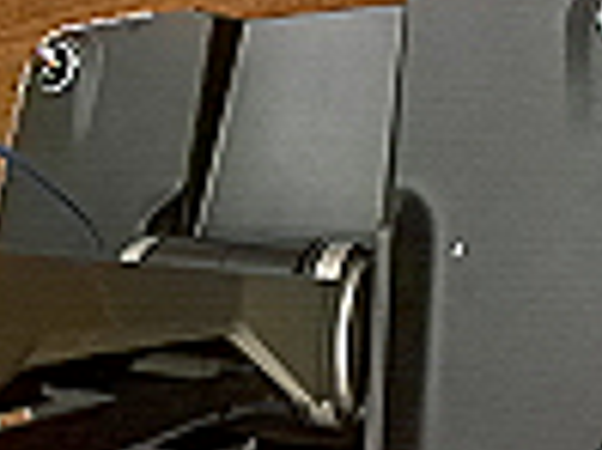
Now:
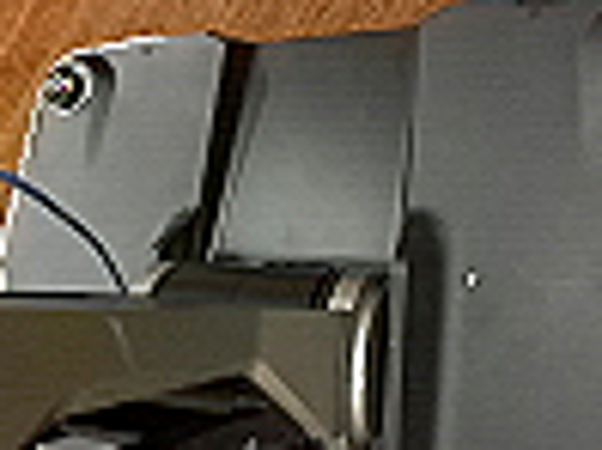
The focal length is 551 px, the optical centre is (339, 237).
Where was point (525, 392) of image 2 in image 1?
[509, 360]
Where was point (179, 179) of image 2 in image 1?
[166, 154]
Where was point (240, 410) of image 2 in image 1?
[222, 373]
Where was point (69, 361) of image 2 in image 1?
[47, 306]
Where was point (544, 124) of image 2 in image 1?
[529, 96]
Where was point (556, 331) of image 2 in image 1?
[540, 300]
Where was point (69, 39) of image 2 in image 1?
[61, 14]
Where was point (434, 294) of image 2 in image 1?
[420, 265]
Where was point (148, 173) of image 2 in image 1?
[136, 149]
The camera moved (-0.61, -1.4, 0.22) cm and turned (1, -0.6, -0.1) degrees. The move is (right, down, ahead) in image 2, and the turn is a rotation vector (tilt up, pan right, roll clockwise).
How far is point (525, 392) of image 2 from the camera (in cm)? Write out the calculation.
Match in image 1: (509, 360)
Lens distortion: small
Without the rotation = (509, 360) rotated by (-1, 0.6, 0.1) degrees = (516, 371)
Parallax in y = 371 - 392 = -21 px
Pixels from centre = 371 - 237 = 134 px
Depth = (focal length * move down - pixels from centre * move ahead) / parallax = (551 * (-1.4) - 134 * 0.22) / (-21) = (-771.4 - 29.48) / (-21) = -800.88 / (-21) = 38.1 cm
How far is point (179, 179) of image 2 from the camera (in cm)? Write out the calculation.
Match in image 1: (166, 154)
Lens distortion: small
Without the rotation = (166, 154) rotated by (-1, 0.6, 0.1) degrees = (173, 164)
Parallax in y = 164 - 179 = -15 px
Pixels from centre = 164 - 237 = -73 px
Depth = (focal length * move down - pixels from centre * move ahead) / parallax = (551 * (-1.4) - (-73) * 0.22) / (-15) = (-771.4 - (-16.06)) / (-15) = -755.34 / (-15) = 50.4 cm
